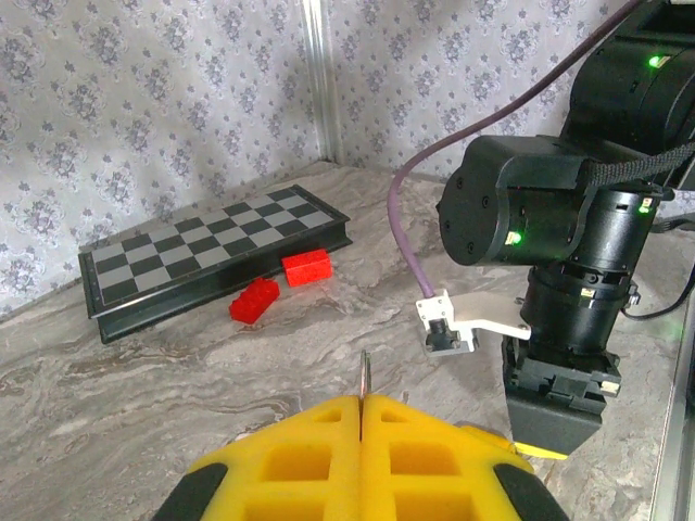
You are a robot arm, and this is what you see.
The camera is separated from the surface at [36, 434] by 40 centimeters.
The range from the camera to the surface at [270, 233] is 61 centimeters.
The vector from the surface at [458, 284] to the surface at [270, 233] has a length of 27 centimeters.
